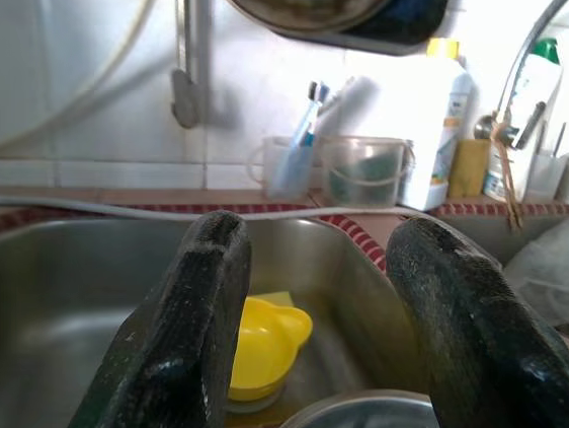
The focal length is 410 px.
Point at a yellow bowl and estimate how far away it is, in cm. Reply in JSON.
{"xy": [261, 343], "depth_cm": 45.4}
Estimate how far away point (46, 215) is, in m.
0.465
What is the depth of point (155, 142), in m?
0.549
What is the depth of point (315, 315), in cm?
54.0
